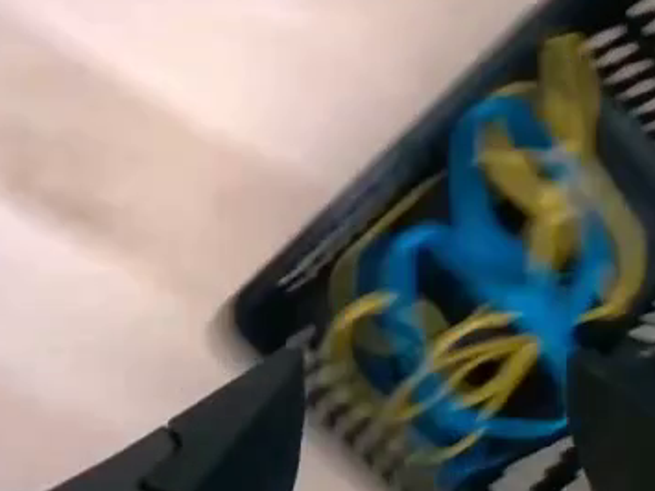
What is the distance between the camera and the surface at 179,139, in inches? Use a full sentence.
The camera sees the surface at 179,139 at a depth of 7.5 inches.
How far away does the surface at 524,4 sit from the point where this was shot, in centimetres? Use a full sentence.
In camera coordinates, the surface at 524,4 has a depth of 20.1 centimetres.
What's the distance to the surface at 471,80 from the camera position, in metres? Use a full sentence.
The distance between the lens and the surface at 471,80 is 0.142 metres.
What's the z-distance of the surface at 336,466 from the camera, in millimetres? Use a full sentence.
The camera sees the surface at 336,466 at a depth of 191 millimetres.
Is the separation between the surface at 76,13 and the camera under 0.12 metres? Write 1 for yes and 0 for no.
0
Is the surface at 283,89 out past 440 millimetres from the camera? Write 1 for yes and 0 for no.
0
